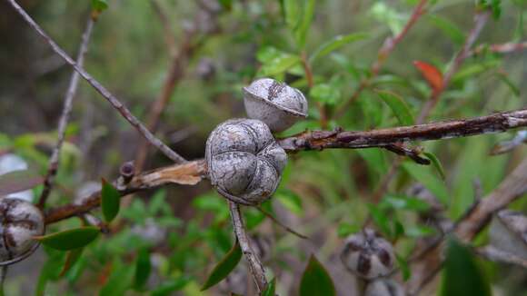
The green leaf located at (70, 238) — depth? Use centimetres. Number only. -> 7.6
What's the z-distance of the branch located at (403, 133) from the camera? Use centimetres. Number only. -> 6.8
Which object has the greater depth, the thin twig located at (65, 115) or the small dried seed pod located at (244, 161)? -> thin twig
